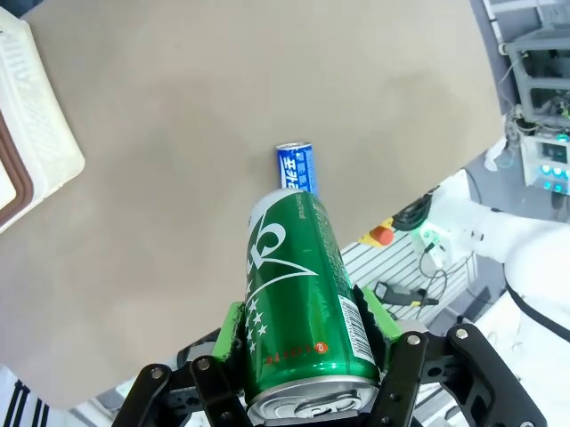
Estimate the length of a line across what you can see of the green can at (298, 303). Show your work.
True size ≈ 4.3 cm
Edges: (245, 307), (353, 299)
Size in pixels = √((353 - 245)² + (307 - 299)²) = 108 px
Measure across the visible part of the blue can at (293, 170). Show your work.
True size ≈ 4.8 cm
Edges: (279, 172), (313, 168)
Size in pixels = √((313 - 279)² + (172 - 168)²) = 34 px
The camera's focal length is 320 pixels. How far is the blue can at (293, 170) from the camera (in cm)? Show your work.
Depth = focal length × true size / size in pixels = 320 × 4.8 / 34 = 45.2 cm
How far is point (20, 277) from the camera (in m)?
0.385
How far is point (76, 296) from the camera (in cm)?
42.7
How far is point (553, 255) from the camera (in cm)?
44.4
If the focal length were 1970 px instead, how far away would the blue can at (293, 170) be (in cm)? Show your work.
Depth = focal length × true size / size in pixels = 1970 × 4.8 / 34 = 278.1 cm
